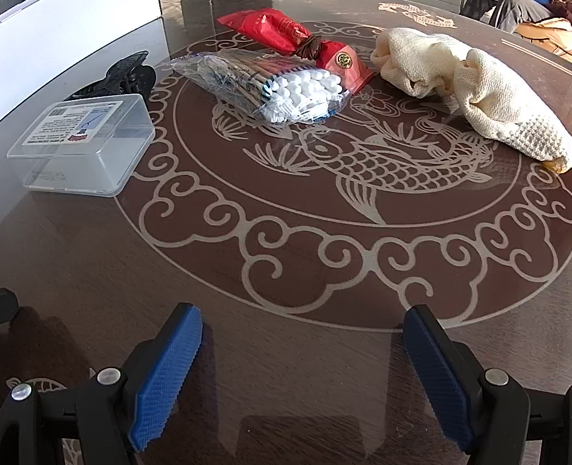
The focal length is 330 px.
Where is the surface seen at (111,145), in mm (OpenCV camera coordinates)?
(-93, -45, 153)

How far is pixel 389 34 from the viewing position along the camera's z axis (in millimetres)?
193

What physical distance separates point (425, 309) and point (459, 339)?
0.030 metres

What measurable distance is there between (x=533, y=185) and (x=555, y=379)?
4.72 inches

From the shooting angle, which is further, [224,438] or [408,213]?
[408,213]

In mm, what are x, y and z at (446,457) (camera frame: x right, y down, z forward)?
(56, 81, 88)

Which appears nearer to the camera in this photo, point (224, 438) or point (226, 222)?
point (224, 438)

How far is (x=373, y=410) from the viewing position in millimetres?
102

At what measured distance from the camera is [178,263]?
0.462 ft

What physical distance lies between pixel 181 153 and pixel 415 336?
0.513ft

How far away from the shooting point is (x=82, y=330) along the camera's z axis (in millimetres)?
121

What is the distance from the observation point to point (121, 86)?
0.199m

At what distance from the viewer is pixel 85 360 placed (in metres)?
0.113

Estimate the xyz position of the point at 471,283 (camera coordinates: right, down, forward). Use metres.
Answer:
(0.081, 0.023, 0.129)

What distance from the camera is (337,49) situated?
21.2 centimetres

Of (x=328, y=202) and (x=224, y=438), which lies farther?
(x=328, y=202)

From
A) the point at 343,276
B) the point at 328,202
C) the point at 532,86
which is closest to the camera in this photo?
the point at 343,276

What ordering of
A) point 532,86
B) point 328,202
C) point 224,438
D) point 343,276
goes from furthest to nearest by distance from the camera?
point 532,86, point 328,202, point 343,276, point 224,438

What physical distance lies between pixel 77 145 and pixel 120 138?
0.025 metres

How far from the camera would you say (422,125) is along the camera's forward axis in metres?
0.195

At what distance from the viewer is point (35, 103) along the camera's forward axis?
0.256 meters

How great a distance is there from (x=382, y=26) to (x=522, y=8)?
1368 millimetres

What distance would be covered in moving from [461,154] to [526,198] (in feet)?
0.162
